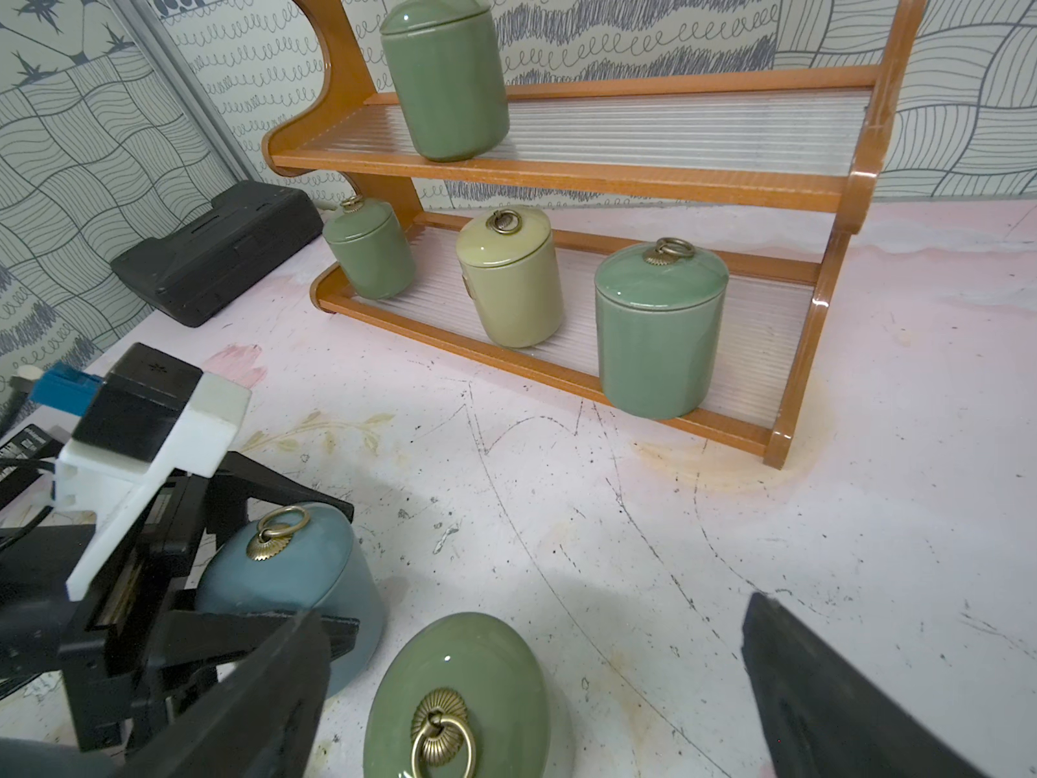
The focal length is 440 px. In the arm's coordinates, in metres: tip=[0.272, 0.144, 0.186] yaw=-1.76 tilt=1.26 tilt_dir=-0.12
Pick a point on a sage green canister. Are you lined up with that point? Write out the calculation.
Sage green canister: pixel (462, 673)
Going straight down, the gripper lands at: (603, 756)
Error right in the image ≈ -0.047 m
Error up in the image ≈ 0.015 m
Image right, in the arm's axes = (cos(yaw), sin(yaw)) = (cos(-1.76), sin(-1.76)) = (-0.188, -0.982)
Image up, in the arm's axes = (-sin(yaw), cos(yaw)) = (0.982, -0.188)
Move = error right × image right + error up × image up = -0.047 × (-0.188, -0.982) + 0.015 × (0.982, -0.188) = (0.024, 0.043) m
Target = tip + move = (0.272, 0.144) + (0.024, 0.043) = (0.296, 0.187) m
Length of the move = √(0.024² + 0.043²) = 0.049 m
Lined up (within 0.02 m)? 0.049 ≥ 0.02, so no
